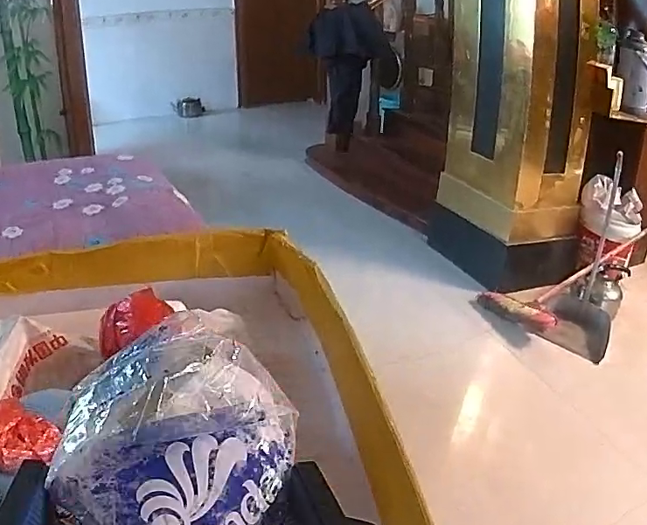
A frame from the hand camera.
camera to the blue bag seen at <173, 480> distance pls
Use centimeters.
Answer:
9.5
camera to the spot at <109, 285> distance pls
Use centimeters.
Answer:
32.2
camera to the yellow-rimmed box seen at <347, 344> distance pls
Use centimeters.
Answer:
23.8
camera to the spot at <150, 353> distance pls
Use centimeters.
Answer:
11.9
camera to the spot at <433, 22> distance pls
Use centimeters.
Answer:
335.6
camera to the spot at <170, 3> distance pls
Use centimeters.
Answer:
414.0
